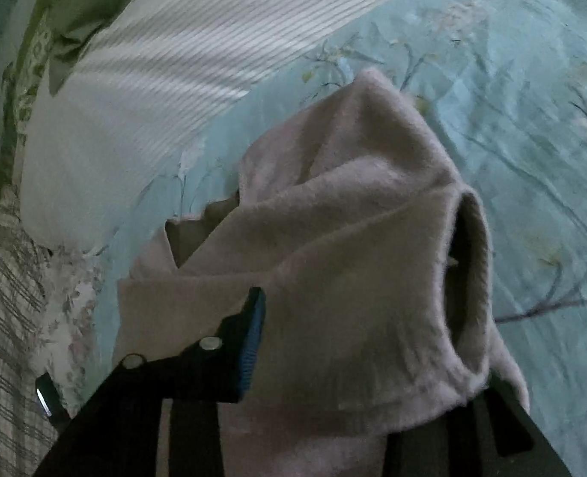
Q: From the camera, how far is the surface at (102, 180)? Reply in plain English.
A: Along the camera's viewing axis, the surface at (102, 180) is 0.400m out.
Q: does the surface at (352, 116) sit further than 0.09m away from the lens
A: yes
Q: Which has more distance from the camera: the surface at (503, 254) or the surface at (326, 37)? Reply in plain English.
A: Of the surface at (326, 37) and the surface at (503, 254), the one sitting further away is the surface at (326, 37).
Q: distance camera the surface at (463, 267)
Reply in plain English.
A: The surface at (463, 267) appears at a camera distance of 0.089m.
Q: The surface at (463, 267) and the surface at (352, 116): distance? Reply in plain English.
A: Going straight from the surface at (463, 267) to the surface at (352, 116) covers 0.141m.
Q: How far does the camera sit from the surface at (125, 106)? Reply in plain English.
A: The picture puts the surface at (125, 106) at a depth of 0.312m.
